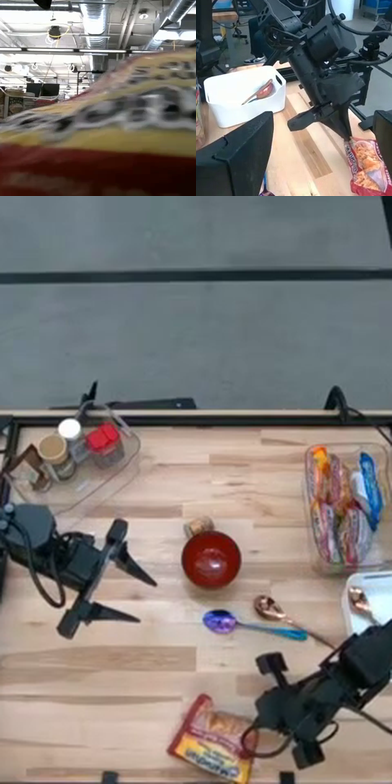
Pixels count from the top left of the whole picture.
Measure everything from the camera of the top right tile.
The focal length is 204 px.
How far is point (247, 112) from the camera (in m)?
0.52
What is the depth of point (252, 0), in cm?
37.1
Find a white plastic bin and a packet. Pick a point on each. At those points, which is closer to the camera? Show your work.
White plastic bin: pixel (242, 98), depth ≈ 62.5 cm
Packet: pixel (367, 164), depth ≈ 36.2 cm
Depths: 36.2 < 62.5
Closer to the camera: packet
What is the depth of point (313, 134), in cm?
49.4
